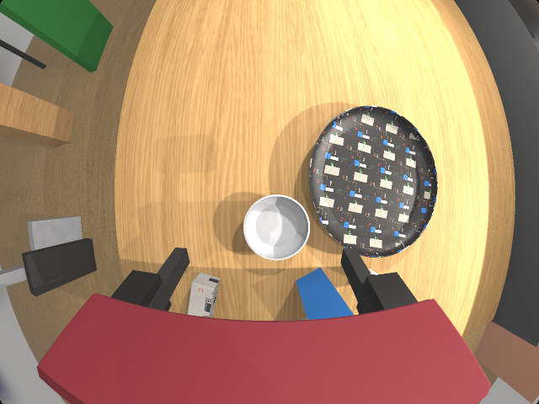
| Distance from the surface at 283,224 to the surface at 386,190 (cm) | 18.2 centimeters |
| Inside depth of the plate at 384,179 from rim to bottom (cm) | 2.4 centimeters |
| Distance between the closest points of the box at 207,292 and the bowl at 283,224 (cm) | 8.1 centimeters |
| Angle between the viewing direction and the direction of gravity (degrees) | 1° |
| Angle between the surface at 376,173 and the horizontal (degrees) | 0° |
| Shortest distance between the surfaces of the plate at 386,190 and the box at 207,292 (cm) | 18.3 centimeters |
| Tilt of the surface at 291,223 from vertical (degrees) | 90° |
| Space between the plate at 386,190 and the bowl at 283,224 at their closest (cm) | 1.3 centimeters |
